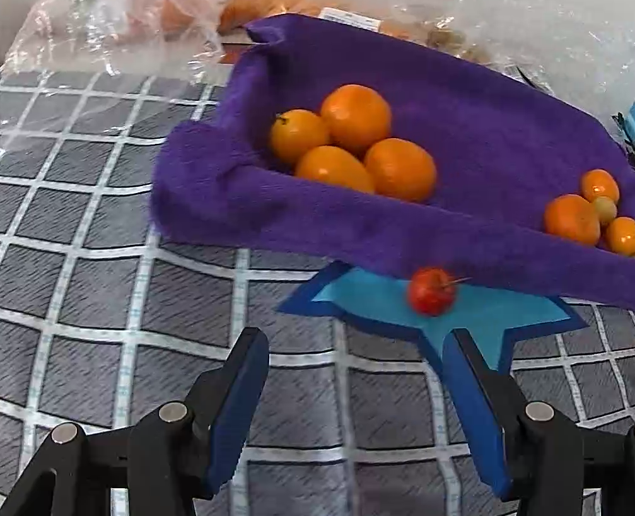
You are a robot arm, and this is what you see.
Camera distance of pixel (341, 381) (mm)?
147 mm
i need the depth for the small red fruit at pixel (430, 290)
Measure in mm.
165 mm
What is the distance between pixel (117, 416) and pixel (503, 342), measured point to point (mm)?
175 mm
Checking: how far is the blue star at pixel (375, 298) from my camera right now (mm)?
176 mm
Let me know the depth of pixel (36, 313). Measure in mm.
134 mm
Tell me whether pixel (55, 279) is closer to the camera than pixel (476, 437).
no
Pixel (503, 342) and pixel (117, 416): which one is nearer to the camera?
pixel (117, 416)
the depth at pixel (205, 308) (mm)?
155 mm
